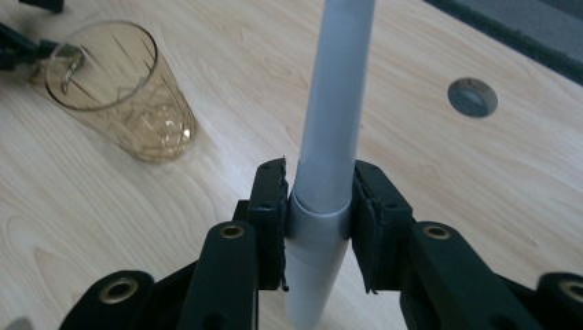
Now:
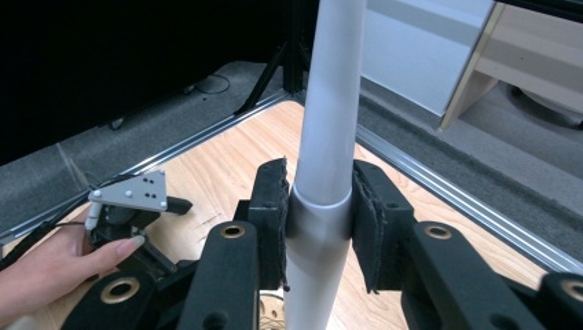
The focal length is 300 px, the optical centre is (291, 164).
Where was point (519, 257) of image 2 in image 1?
[440, 15]
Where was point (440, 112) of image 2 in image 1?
out of view
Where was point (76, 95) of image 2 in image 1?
out of view
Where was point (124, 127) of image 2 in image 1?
out of view
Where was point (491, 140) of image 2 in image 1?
out of view
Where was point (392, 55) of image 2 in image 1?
out of view
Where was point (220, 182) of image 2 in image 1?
out of view
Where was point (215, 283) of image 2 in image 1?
on the gripper
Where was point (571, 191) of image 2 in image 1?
[538, 20]
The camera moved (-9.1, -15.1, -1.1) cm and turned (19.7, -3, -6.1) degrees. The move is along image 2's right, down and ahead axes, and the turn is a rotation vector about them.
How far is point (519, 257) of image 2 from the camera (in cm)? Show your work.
Match in image 1: (440, 15)
Lens distortion: small
Corrected for the turn = (440, 15) rotated by (-19.7, 3, 6.1) degrees = (454, 142)
Parallax in y = 142 - 257 = -115 px
Pixels from centre = 142 - 164 = -22 px
Depth = (focal length · move down - pixels from centre · move ahead) / parallax = (300 · (-15.1) - (-22) · (-1.1)) / (-115) = (-4530 - 24.2) / (-115) = -4554.2 / (-115) = 39.6 cm
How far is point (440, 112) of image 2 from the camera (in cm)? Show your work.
Match in image 1: out of view, so can't triangulate
Estimated depth ≈ 140.4 cm
